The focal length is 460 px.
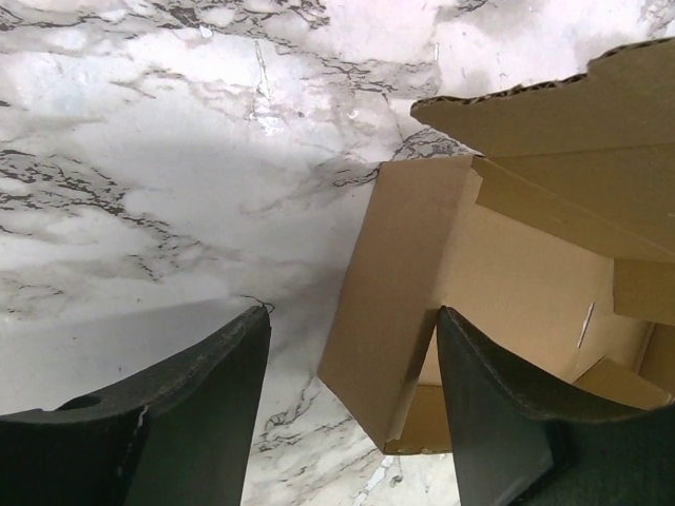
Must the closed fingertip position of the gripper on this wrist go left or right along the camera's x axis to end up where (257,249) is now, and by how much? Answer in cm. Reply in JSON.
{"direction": "left", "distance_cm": 3.2}

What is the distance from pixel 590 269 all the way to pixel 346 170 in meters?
0.174

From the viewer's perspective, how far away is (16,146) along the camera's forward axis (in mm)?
127

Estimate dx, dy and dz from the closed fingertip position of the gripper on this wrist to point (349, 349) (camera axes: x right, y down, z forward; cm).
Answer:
(0.0, 1.5, 2.1)

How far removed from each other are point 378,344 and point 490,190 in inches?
2.89

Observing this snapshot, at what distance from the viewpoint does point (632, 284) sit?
0.262 metres

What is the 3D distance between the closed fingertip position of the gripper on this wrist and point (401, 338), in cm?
1.8

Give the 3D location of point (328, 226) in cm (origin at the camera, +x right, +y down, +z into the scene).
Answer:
(-0.3, -1.0, 17.5)

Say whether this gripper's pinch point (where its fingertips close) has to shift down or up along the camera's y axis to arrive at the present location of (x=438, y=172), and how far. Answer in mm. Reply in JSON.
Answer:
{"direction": "up", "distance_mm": 47}

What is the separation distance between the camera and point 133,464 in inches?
2.55

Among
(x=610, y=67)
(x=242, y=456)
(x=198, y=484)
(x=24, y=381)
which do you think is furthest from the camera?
(x=24, y=381)

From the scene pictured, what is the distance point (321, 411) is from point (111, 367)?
83mm

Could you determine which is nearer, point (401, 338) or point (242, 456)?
point (242, 456)

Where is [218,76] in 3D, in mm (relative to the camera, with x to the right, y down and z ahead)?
(-37, -55, 146)

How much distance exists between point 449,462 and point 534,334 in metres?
0.083

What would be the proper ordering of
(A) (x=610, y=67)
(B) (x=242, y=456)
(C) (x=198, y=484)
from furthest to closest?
(B) (x=242, y=456) > (C) (x=198, y=484) > (A) (x=610, y=67)

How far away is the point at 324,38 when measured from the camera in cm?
15.9

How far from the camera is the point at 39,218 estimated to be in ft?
0.436

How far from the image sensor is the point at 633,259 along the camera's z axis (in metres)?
0.255

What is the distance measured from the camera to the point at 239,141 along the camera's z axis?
0.154 meters

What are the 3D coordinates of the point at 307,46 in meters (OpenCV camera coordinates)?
(-0.010, -0.070, 0.157)

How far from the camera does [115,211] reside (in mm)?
141

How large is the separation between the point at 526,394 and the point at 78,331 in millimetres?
129

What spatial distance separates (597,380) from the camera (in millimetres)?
269

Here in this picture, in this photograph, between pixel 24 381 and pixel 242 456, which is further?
pixel 24 381

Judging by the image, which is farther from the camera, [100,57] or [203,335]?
[203,335]

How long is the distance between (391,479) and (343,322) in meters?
0.096
